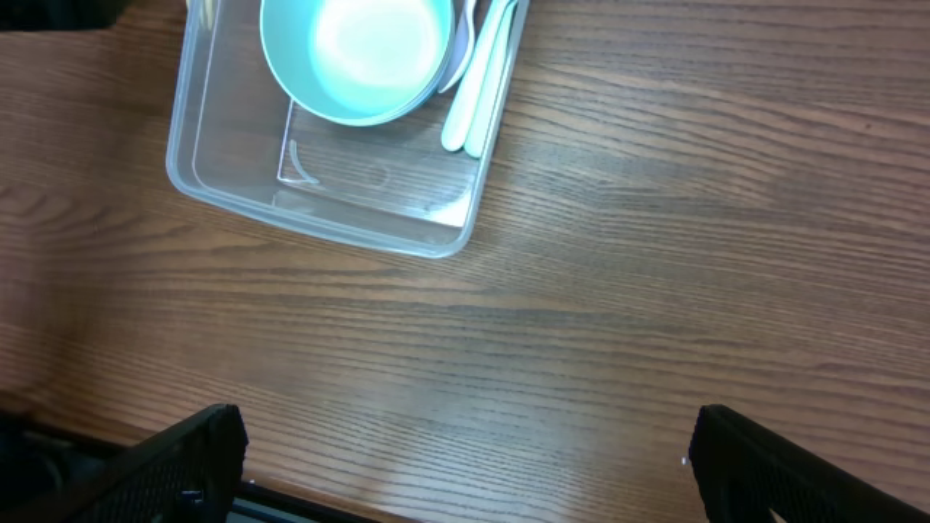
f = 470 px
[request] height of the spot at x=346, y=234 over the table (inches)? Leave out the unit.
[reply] 4.0
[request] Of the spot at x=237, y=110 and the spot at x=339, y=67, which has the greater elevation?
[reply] spot at x=237, y=110
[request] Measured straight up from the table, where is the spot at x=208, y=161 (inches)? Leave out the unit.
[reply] 3.1
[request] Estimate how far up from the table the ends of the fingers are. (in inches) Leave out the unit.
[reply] 9.9
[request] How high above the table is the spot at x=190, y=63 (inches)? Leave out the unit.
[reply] 3.8
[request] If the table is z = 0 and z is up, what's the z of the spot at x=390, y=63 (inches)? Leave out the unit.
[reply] 0.7
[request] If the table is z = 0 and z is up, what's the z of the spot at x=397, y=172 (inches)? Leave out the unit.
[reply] 0.0
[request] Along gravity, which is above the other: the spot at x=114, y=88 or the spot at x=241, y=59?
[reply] spot at x=241, y=59
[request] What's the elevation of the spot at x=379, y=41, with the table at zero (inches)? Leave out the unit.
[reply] 0.7
